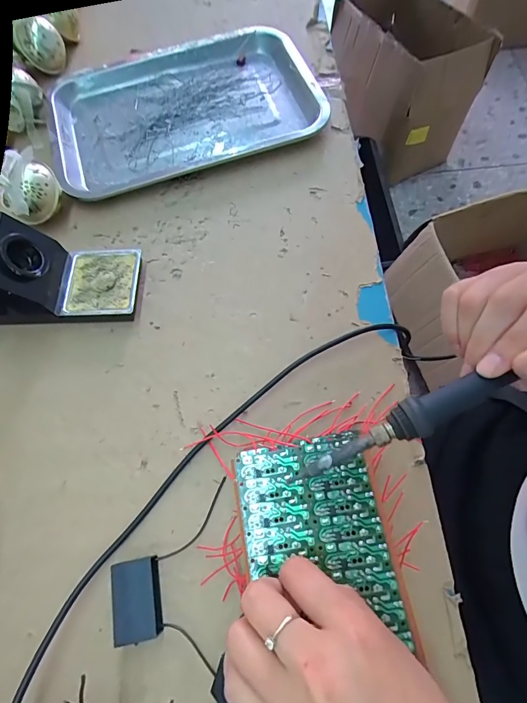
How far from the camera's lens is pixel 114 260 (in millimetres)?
366

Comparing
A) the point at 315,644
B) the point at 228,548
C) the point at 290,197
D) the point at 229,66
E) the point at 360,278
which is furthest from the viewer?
the point at 229,66

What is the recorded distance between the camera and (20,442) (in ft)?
1.05

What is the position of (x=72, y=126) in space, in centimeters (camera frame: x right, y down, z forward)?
(-23.2, -27.3, 46.1)

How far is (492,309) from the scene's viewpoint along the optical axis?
20.2cm

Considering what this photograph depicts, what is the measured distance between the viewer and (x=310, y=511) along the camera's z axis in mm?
256

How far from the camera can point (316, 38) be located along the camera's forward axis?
490 mm

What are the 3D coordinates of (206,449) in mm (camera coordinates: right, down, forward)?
(-47, 80, 308)

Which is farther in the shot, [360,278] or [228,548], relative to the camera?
[360,278]

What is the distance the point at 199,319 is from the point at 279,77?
33.4cm

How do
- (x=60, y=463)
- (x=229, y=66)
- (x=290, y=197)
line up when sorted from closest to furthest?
(x=60, y=463)
(x=290, y=197)
(x=229, y=66)

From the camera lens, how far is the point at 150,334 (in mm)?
353

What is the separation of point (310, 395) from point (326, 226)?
0.582 feet

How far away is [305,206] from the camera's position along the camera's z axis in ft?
1.30

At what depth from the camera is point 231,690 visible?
0.18m

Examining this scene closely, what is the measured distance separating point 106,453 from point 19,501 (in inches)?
2.94

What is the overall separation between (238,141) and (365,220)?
6.99 inches

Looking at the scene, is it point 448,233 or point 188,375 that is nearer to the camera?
point 188,375

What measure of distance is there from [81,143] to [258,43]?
0.830ft

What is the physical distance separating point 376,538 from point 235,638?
10.8cm

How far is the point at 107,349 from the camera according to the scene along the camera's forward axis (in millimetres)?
349

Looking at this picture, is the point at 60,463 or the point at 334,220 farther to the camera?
the point at 334,220

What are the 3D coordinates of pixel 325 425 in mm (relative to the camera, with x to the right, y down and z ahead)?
(52, 61, 315)
